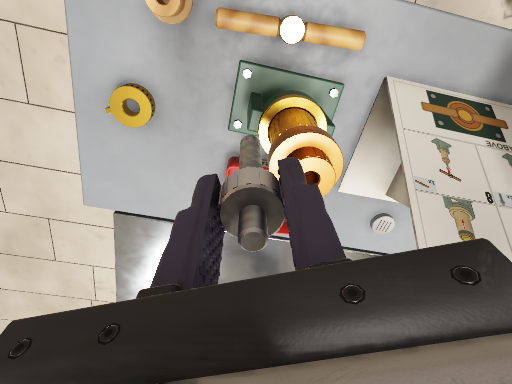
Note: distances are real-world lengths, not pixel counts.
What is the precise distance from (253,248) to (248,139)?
0.094 meters

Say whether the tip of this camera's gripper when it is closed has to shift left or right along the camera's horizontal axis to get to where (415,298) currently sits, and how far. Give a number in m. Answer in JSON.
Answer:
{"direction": "right", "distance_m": 0.031}

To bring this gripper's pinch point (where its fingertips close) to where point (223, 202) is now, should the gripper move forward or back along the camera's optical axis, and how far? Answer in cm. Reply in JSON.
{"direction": "back", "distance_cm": 2.6}

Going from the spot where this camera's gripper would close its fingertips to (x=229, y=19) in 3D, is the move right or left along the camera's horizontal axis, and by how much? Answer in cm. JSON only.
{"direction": "left", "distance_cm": 3.0}

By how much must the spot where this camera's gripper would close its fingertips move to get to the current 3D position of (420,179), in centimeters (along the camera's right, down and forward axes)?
(18.7, -0.9, 18.2)

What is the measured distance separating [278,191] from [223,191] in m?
0.024

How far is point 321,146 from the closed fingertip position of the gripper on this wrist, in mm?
123

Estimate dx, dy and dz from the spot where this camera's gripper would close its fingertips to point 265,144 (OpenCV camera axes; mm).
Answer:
(14, -52, 201)

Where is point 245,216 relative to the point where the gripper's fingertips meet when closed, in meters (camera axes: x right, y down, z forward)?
(-0.002, 0.014, -0.032)

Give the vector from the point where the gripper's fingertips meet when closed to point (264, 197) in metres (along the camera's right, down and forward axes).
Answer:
(0.006, 0.007, -0.027)

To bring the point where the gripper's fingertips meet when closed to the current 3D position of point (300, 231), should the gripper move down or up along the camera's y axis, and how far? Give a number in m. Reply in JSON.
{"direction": "down", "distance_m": 0.017}

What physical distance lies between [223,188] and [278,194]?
2.6cm

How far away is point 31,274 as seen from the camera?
1.811m

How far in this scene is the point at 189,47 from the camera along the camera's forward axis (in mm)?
397

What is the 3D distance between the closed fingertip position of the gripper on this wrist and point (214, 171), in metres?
0.347

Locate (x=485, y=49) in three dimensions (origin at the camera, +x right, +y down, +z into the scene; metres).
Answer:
(0.311, -0.193, 0.405)

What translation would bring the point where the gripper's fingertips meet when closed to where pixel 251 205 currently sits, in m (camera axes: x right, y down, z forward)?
(0.000, 0.010, -0.027)

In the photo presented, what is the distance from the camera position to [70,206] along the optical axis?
1.565 meters

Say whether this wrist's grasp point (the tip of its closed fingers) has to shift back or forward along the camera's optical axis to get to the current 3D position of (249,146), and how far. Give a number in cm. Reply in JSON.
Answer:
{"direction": "forward", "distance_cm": 2.9}

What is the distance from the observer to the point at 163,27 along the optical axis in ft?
1.262
